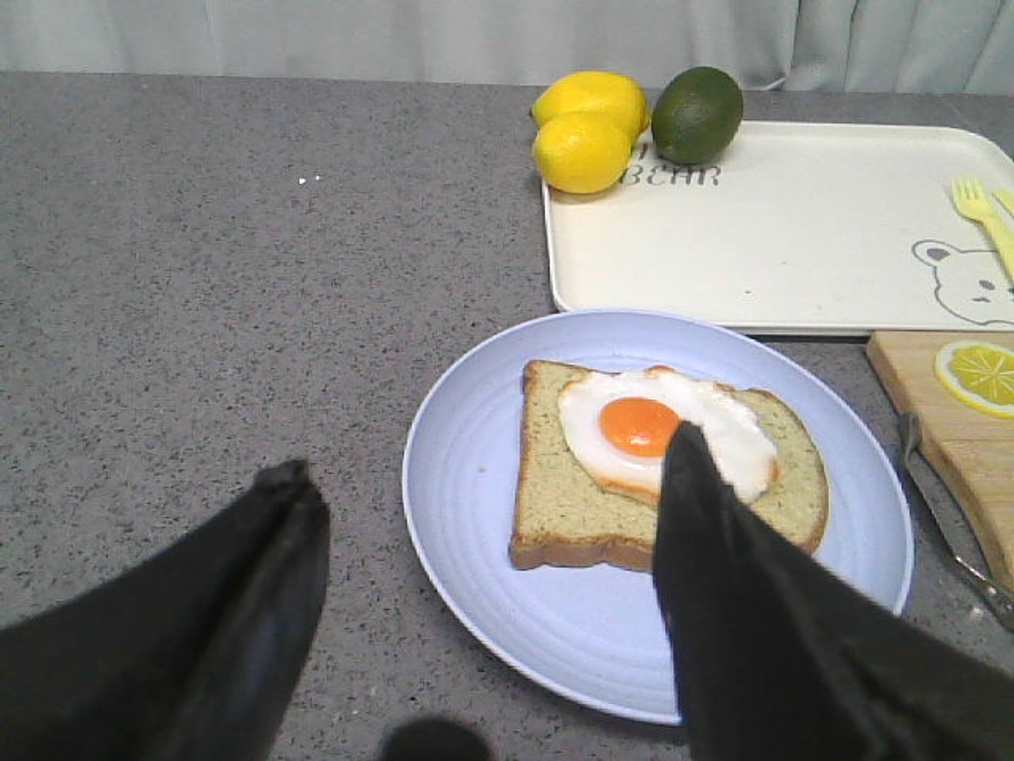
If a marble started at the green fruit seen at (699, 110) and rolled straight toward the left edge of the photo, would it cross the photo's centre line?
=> yes
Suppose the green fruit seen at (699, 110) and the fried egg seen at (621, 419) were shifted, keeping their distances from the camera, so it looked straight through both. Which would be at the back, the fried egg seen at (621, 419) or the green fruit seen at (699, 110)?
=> the green fruit
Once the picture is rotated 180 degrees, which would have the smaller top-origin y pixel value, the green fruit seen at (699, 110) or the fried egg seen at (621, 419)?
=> the fried egg
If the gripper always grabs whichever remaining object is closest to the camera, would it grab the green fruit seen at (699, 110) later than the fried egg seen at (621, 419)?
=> yes
